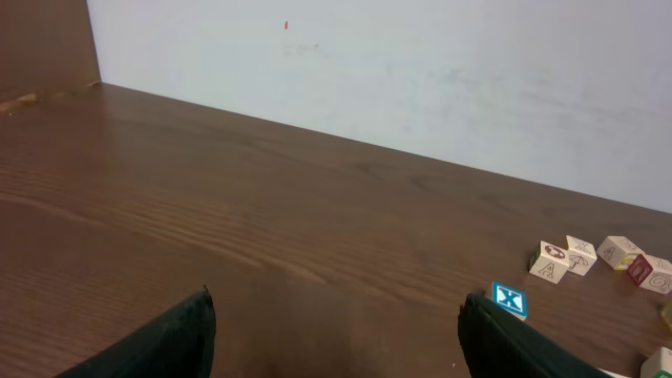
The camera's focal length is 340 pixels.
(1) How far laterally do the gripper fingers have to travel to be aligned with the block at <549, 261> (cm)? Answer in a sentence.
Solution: The horizontal offset in the image from the tool tip to the block at <549, 261> is 23 cm right.
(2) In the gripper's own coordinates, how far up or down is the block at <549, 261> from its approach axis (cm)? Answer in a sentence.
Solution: The TCP, moving up or down in the end effector's frame to center on the block at <549, 261>, needs to go 16 cm down.
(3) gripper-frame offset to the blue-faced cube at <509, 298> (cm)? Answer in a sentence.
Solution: The fingertips will meet the blue-faced cube at <509, 298> after a gripper-frame move of 15 cm right, 15 cm down and 16 cm forward.
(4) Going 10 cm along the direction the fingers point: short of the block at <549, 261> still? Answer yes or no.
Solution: yes
